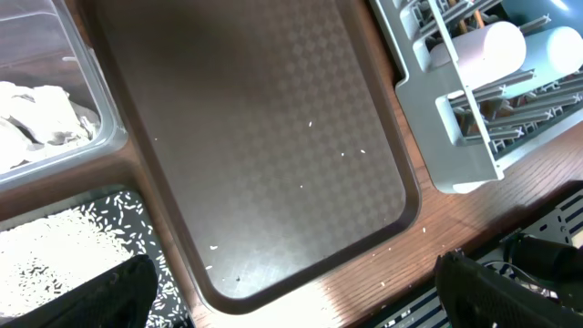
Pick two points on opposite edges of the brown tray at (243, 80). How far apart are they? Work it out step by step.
True span ~ 29.8 cm
Edges: (147, 164), (374, 67)
Apparent span = sqrt((374 - 147)**2 + (164 - 67)**2) = 247 px
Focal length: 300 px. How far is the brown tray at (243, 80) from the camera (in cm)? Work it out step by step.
Distance from the camera = focal length * true span / apparent span = 300 * 29.8 / 247 = 36.2 cm
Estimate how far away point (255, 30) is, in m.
0.353
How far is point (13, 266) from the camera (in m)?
0.280
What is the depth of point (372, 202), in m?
0.387
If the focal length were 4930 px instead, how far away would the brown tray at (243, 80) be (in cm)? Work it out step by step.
Distance from the camera = focal length * true span / apparent span = 4930 * 29.8 / 247 = 594.8 cm
